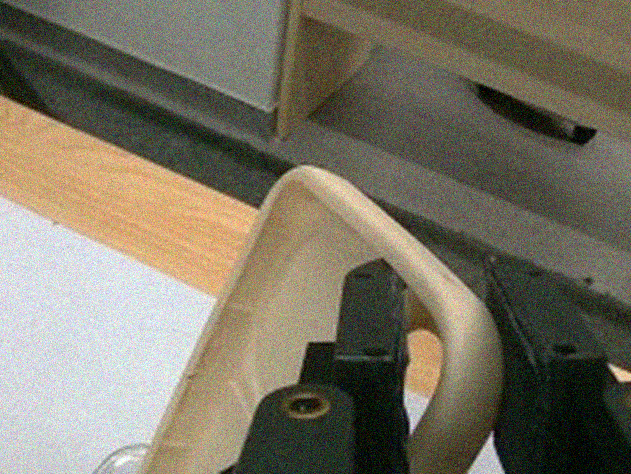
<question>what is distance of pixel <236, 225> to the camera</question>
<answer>about 15.5 inches</answer>
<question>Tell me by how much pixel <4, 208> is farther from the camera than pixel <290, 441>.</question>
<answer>about 11.2 inches</answer>
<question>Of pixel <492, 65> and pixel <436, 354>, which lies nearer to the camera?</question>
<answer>pixel <436, 354></answer>
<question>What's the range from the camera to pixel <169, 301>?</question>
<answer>about 12.3 inches</answer>
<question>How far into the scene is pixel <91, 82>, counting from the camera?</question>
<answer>about 65.5 inches</answer>
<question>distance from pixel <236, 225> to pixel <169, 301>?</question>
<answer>about 3.7 inches</answer>
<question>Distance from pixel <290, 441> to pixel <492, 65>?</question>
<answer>about 50.6 inches</answer>
